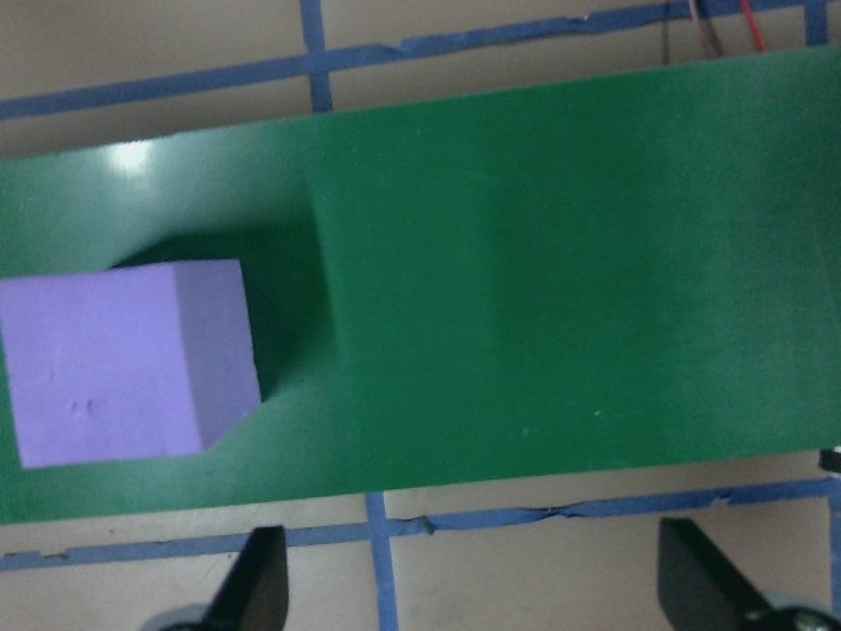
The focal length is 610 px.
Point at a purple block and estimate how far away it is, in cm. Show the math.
Location: (129, 362)
Endpoints: (120, 269), (139, 456)
Size in the image = √((139 - 120)² + (456 - 269)²) = 188 px
Real size ≈ 6.0 cm
Distance = focal length · real size / size in the image = 610 · 6.0 / 188 = 19.5 cm
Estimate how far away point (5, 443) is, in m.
0.253
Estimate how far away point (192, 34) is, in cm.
29.8
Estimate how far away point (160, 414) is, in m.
0.193
